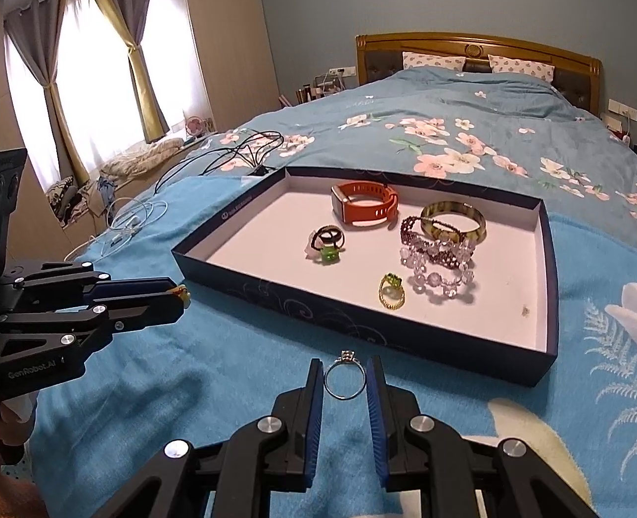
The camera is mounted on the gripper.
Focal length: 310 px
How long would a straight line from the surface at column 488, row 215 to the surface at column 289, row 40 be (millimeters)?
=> Somewhere around 2883 mm.
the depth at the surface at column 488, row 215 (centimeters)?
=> It's about 26.1 cm away.
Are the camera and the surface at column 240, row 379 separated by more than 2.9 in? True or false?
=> true
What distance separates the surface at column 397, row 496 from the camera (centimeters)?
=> Somewhere near 10.4 cm.
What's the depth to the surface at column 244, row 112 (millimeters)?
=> The surface at column 244, row 112 sits about 2477 mm away.
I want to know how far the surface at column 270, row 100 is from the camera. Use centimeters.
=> That's 267.5 cm.
